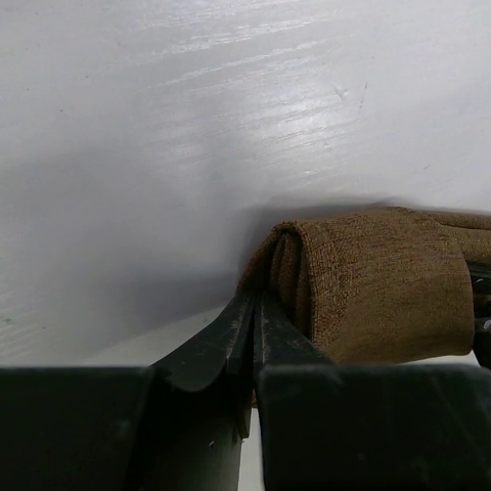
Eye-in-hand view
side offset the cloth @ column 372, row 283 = Right: 1.7 inches
